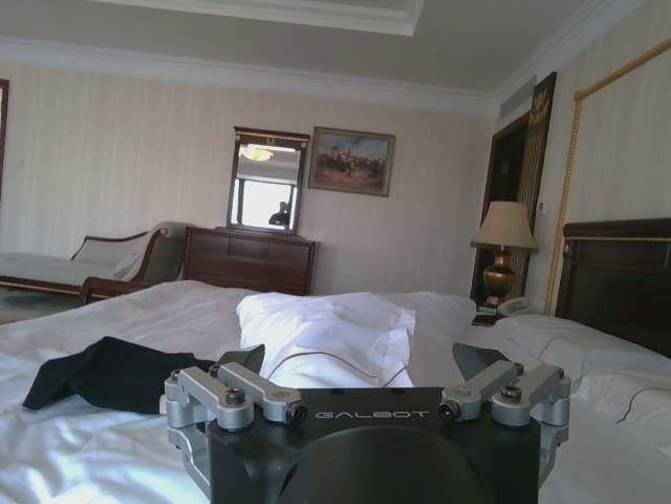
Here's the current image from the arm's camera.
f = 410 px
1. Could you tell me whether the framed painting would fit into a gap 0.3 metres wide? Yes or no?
No
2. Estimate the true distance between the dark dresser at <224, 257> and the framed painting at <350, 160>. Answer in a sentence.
The distance of the dark dresser at <224, 257> from the framed painting at <350, 160> is about 1.5 metres.
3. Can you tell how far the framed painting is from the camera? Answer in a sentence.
The framed painting appears at a camera distance of 4.0 metres.
